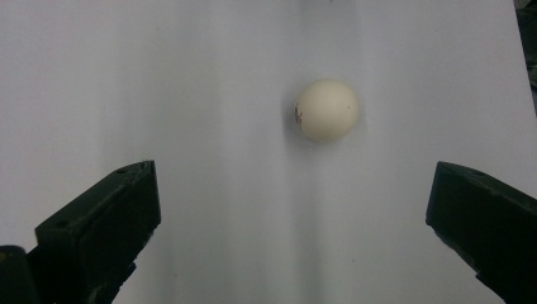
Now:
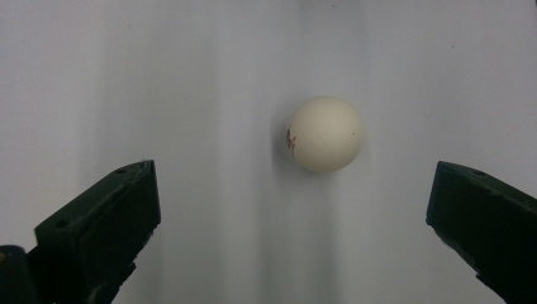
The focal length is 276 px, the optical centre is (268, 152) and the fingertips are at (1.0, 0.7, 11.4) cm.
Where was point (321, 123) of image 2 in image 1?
[322, 101]
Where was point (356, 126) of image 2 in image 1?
[352, 102]
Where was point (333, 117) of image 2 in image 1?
[332, 95]
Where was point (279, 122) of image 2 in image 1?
[287, 103]
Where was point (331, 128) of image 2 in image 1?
[330, 104]
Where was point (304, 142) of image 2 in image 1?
[309, 117]
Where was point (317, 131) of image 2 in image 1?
[318, 107]
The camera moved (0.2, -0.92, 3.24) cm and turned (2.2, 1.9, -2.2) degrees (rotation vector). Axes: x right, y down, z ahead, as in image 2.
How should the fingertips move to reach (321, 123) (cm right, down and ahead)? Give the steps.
In image 1: (322, 101)
Lens distortion: small
Corrected for the turn = (322, 101) rotated by (-2.2, -1.9, 2.2) degrees = (314, 114)
Shift in y = 114 − 123 = -9 px, too small to triangulate
Depth ≈ 13.3 cm
Right of the camera = (x − centre x) × depth ÷ focal length = (321 − 268) × 13.3 ÷ 276 = 2.6 cm
Down from the camera = (y − centre y) × depth ÷ focal length = (123 − 152) × 13.3 ÷ 276 = -1.4 cm
Offset = (right, down, depth) − fingertips = (2.6, -1.4, 13.3) − (1.0, 0.7, 11.4) = (1.6, -2.1, 1.9) cm
Between the fingers? no
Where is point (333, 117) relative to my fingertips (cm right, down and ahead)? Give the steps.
In image 1: (332, 95)
Lens distortion: small
Corrected for the turn = (332, 95) rotated by (-2.2, -1.9, 2.2) degrees = (324, 109)
Shift in x = 324 − 333 = -9 px, too small to triangulate
Depth ≈ 13.3 cm
Right of the camera = (x − centre x) × depth ÷ focal length = (333 − 268) × 13.3 ÷ 276 = 3.1 cm
Down from the camera = (y − centre y) × depth ÷ focal length = (117 − 152) × 13.3 ÷ 276 = -1.7 cm
Offset = (right, down, depth) − fingertips = (3.1, -1.7, 13.3) − (1.0, 0.7, 11.4) = (2.1, -2.4, 1.9) cm
Between the fingers? no
